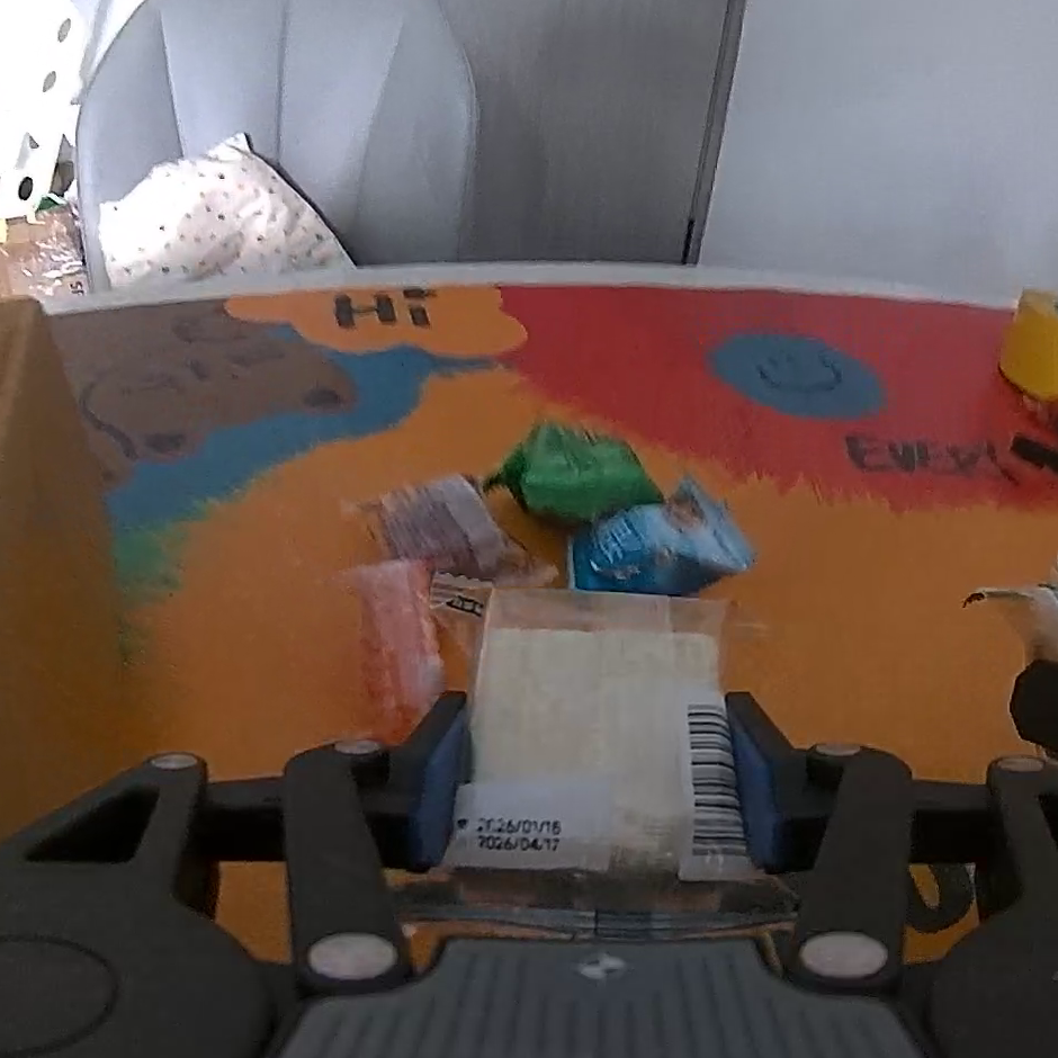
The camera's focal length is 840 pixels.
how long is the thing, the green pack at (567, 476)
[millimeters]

About 58 millimeters, I think.

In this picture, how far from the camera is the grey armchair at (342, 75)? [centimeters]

86.2 centimeters.

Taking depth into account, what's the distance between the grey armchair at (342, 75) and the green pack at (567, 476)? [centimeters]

~82.6 centimeters

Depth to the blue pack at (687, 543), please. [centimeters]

Depth: 26.2 centimeters.

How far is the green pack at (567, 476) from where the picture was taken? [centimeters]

That's 27.5 centimeters.

